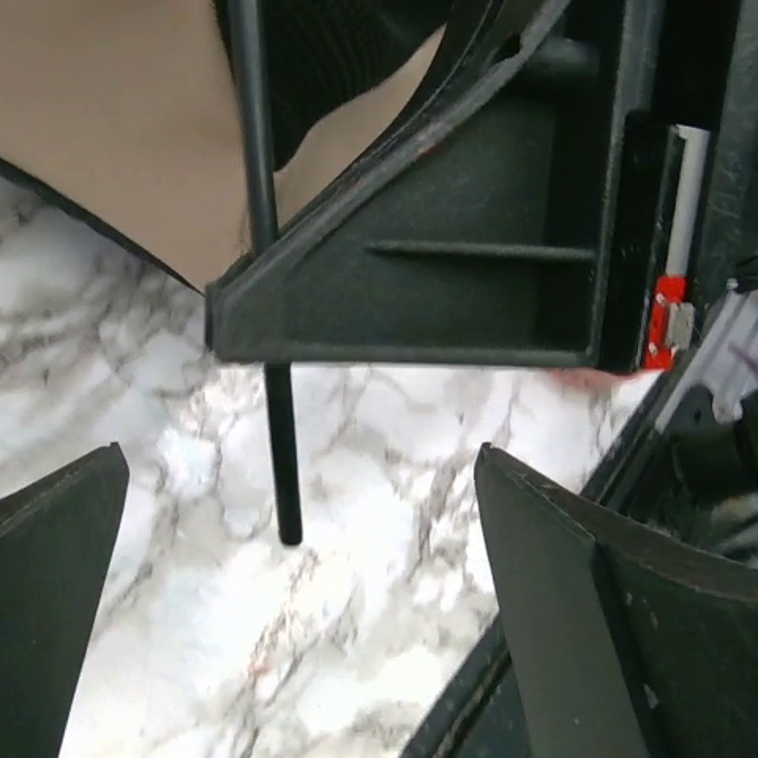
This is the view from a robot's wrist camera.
Query: Is my end effector aligned on the thin black pole at (256, 86) inside 1.9 inches? Reply YES or NO.
Result: NO
Query: Distance from the jaw tips to the thin black pole at (256, 86) along the approach axis?
Result: ~1.4 inches
